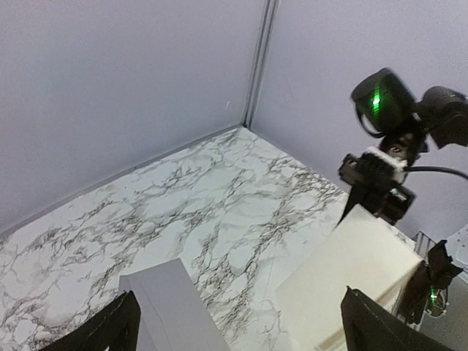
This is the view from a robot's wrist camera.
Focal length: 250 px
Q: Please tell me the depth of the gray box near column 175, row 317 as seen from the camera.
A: 37.2 centimeters
